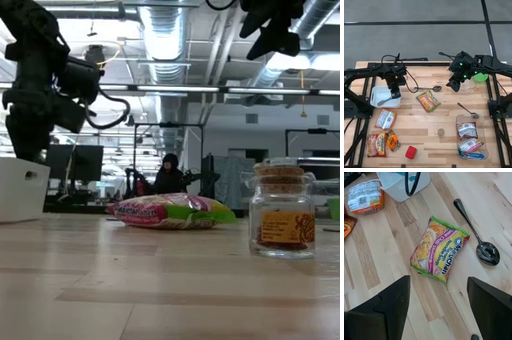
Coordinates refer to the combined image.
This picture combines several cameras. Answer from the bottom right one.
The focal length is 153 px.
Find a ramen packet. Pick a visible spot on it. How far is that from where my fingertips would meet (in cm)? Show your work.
Where the fingertips would meet: at (440, 283), depth ≈ 10.9 cm
Ramen packet: at (439, 250), depth ≈ 35.2 cm
Forward = object depth − fingertip depth = 35.2 − 10.9 = 24.3 cm
Right of the fingertips ≈ 2.2 cm
Down from the fingertips ≈ -3.4 cm
Straight-line distance = √(forward² + right² + down²) = √(24.3² + 2.2² + (-3.4)²) = 24.6 cm
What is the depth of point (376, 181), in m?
0.480
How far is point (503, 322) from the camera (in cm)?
6.5
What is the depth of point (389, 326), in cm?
6.3
